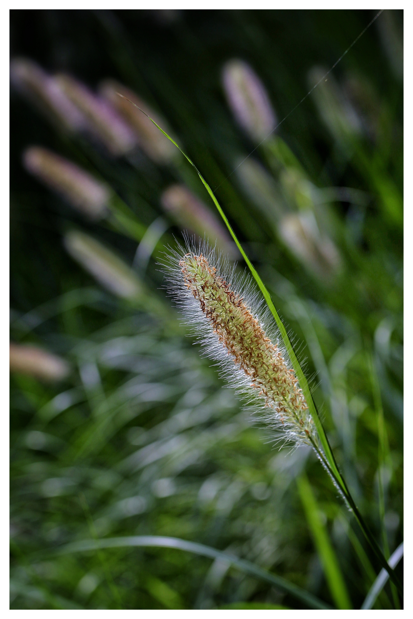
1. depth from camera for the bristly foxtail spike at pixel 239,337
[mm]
The camera is 181 mm from the bristly foxtail spike at pixel 239,337.
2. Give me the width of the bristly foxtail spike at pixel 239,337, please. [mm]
Around 26 mm across.
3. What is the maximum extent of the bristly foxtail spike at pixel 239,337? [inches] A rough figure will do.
It's 3 in long.
